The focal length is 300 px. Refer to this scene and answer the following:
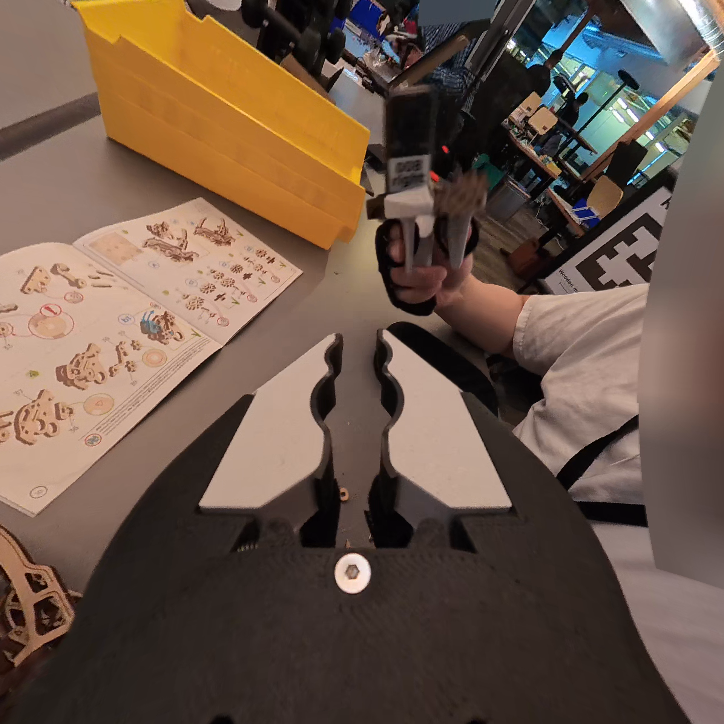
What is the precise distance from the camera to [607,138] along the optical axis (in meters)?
4.617

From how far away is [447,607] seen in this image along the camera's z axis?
4.6 centimetres

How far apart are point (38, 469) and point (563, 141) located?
20.585 feet

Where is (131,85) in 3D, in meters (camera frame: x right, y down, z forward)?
(-0.219, -0.262, 0.288)

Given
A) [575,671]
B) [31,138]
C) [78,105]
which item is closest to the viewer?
[575,671]

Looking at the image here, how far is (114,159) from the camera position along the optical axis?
1.044ft

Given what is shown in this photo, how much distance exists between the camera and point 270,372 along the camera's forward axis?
27.8cm

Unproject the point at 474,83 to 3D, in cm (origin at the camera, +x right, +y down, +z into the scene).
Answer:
(51.2, -127.2, 138.8)

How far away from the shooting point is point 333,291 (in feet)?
1.265

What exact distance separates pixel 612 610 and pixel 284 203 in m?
0.422

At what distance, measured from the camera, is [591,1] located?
4.320m

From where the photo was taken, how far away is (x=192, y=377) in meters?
0.240

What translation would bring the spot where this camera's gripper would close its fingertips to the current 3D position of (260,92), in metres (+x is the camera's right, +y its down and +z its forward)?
(-0.146, -0.376, 0.287)

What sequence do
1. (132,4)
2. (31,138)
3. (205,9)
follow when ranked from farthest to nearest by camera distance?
(205,9) → (132,4) → (31,138)

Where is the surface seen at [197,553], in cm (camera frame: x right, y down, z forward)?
(-3.1, 3.6, 5.6)

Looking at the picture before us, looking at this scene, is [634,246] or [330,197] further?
[634,246]

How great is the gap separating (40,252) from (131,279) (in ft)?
0.177

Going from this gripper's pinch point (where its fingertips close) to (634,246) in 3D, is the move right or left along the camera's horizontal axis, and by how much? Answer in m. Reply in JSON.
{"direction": "right", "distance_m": 0.578}

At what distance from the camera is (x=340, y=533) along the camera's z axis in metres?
0.234

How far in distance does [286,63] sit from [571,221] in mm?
2859

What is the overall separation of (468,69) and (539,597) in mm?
1897

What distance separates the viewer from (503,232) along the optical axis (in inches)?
148.32

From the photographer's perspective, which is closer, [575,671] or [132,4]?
[575,671]

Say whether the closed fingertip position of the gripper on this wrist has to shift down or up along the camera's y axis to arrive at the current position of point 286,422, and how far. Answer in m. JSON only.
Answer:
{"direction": "down", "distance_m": 0.031}

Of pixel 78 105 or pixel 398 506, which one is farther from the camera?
pixel 78 105

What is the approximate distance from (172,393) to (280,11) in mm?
1000

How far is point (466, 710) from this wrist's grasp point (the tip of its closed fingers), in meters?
0.129
